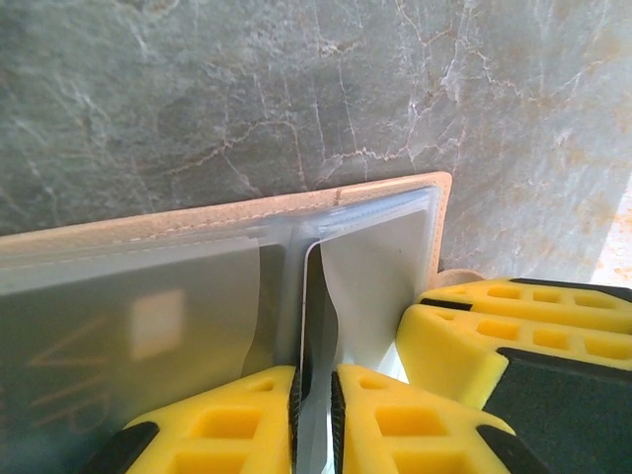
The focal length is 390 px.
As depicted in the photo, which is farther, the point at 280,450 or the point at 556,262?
the point at 556,262

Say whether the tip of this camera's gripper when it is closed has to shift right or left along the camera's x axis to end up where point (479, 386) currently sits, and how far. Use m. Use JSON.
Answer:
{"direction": "right", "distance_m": 0.039}

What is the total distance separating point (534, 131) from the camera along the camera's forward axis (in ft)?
0.60

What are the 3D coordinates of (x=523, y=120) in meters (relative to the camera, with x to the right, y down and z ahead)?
(0.093, -0.051, 0.168)

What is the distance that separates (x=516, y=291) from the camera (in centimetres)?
12.8

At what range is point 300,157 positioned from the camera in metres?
0.08

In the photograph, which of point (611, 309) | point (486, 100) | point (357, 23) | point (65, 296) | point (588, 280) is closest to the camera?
point (65, 296)

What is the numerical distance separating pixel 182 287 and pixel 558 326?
0.310 ft

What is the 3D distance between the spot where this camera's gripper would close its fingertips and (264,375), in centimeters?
1.7

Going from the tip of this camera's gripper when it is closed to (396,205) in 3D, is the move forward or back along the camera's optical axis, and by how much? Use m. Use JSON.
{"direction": "forward", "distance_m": 0.018}

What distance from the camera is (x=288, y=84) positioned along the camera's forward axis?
7.6 centimetres

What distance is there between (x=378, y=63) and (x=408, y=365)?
8.7 centimetres

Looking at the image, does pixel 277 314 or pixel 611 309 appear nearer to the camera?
pixel 277 314

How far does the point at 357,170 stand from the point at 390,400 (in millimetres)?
55

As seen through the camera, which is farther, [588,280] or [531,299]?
[588,280]

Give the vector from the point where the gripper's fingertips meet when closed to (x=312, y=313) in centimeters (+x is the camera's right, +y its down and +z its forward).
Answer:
(-0.1, -1.6, 0.0)

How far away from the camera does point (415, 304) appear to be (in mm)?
126

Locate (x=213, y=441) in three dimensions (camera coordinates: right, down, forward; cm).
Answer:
(-1.5, 3.1, 5.9)

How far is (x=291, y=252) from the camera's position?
85 mm

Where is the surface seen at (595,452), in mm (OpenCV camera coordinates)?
(60, 46, 82)

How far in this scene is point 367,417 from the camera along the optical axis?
0.07 metres

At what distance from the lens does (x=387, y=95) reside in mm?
98

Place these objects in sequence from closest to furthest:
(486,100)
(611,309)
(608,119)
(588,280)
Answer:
(611,309) → (486,100) → (608,119) → (588,280)

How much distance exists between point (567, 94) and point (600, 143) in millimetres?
131

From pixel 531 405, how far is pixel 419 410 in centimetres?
3.5

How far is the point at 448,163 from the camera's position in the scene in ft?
0.43
